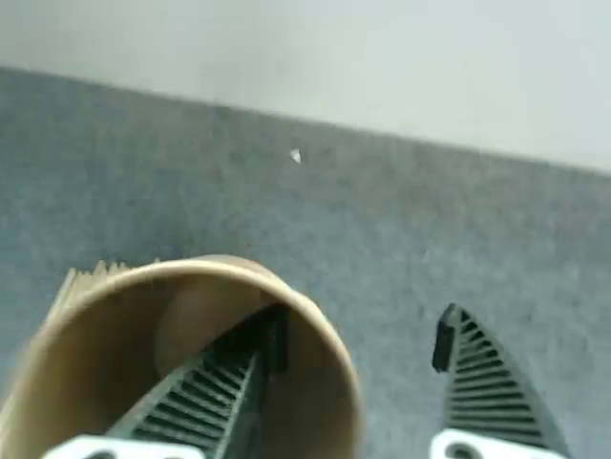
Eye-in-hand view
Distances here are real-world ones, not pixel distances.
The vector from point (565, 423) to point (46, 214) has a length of 47 cm.
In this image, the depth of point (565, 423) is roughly 32 cm.
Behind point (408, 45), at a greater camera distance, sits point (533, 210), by 5 cm.
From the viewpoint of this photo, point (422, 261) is 38 cm away.
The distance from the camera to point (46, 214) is 40 cm.
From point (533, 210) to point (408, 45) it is 19 cm.
